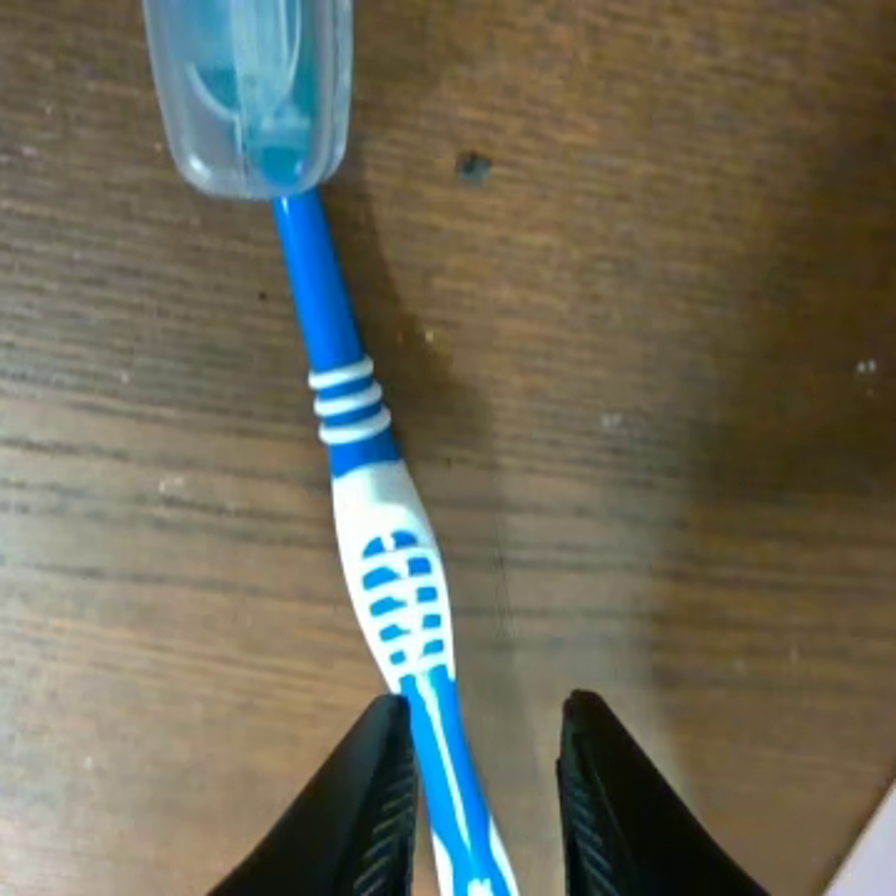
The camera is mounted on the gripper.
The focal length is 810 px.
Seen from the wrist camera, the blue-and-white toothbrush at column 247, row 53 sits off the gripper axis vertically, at 7 centimetres up.
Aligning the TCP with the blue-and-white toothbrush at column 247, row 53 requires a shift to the left.
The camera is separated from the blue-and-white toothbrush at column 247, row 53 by 8 centimetres.
